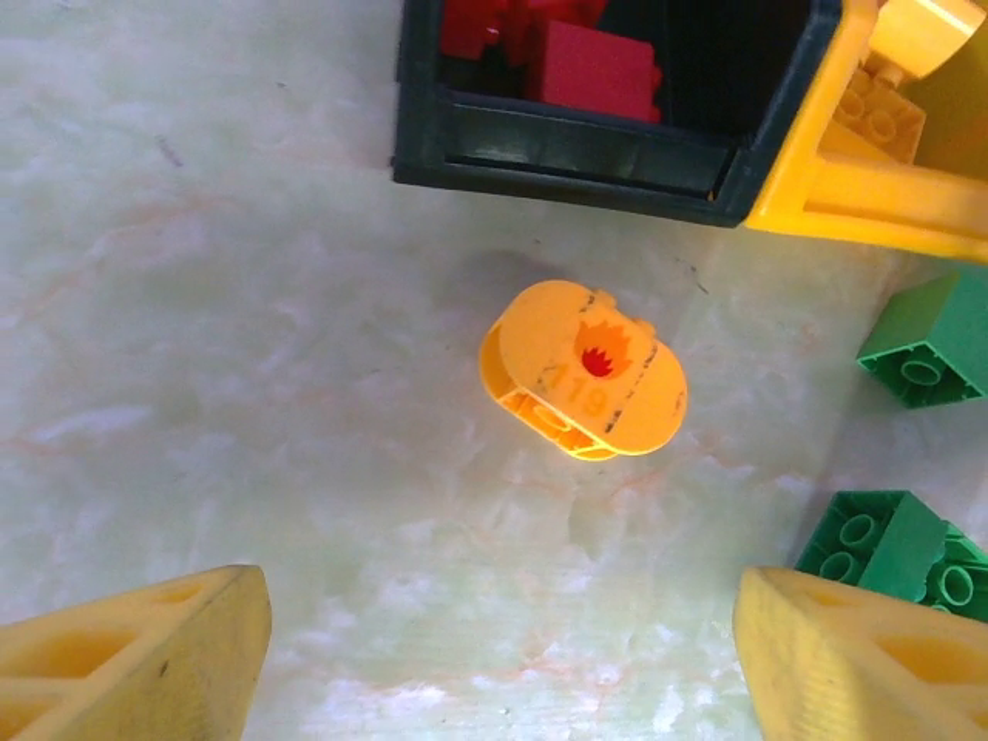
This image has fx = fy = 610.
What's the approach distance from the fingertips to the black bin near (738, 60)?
around 15.5 cm

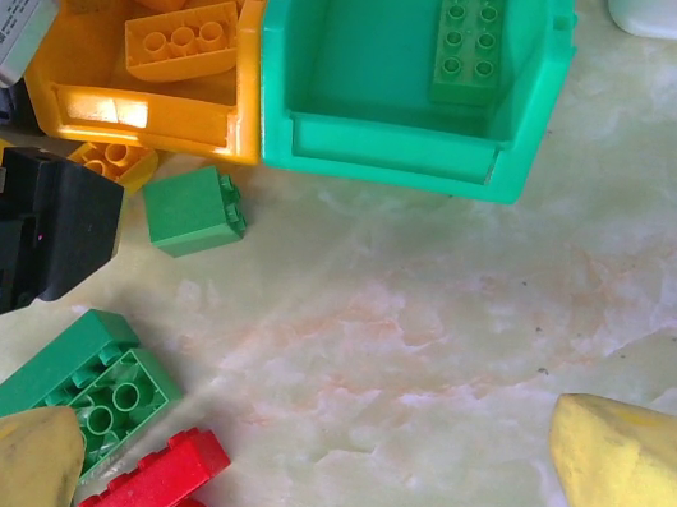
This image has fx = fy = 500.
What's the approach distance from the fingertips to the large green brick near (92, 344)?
around 11.7 cm

